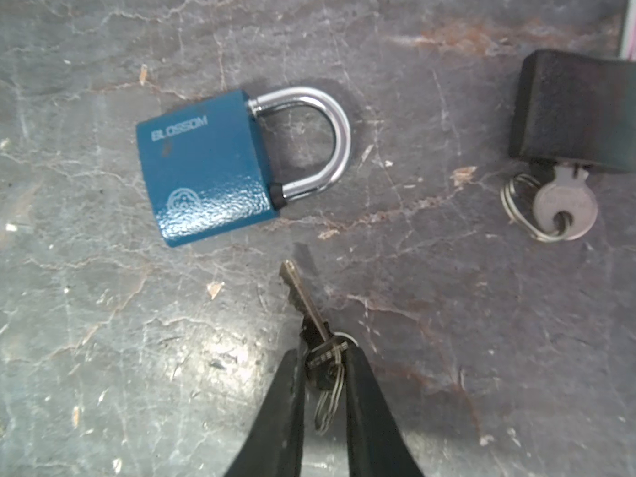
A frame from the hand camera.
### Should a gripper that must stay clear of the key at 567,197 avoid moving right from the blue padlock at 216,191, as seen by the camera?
Yes

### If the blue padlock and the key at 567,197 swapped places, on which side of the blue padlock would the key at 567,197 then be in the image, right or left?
Left

